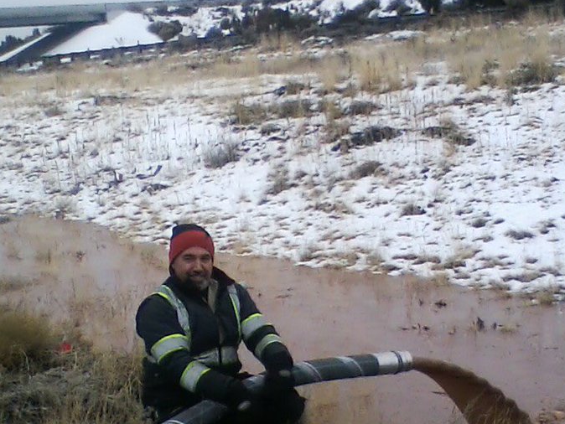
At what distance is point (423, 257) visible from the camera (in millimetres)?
8970

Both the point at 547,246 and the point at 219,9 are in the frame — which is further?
the point at 219,9

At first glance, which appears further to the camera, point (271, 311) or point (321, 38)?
point (321, 38)

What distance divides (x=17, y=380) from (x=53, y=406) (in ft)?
1.96

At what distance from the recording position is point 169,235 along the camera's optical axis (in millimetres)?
11046

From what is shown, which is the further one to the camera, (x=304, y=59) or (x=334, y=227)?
(x=304, y=59)

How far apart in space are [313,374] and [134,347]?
1835 mm

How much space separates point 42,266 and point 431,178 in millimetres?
4507

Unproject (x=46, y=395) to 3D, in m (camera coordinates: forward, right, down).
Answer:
(5.18, -1.31, 1.02)

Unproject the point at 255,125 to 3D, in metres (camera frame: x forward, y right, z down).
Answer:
(14.75, -0.42, -1.34)

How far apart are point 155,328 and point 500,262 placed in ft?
16.1

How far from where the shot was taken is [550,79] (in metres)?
13.7

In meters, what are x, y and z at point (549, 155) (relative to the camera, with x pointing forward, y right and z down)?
(10.85, 2.96, -0.62)

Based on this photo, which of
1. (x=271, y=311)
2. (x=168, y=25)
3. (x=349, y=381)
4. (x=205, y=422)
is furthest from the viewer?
(x=168, y=25)

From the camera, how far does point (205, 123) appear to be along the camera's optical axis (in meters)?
15.6

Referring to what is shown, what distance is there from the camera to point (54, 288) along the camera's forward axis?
28.0 ft

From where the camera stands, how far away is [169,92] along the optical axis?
19.3 m

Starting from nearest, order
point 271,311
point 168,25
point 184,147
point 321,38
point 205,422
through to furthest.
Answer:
point 205,422 → point 271,311 → point 184,147 → point 321,38 → point 168,25

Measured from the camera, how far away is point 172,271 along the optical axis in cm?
452

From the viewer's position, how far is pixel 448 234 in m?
9.48

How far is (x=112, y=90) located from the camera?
67.3 feet

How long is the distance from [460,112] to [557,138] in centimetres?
209

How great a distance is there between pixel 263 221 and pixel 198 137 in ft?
14.0
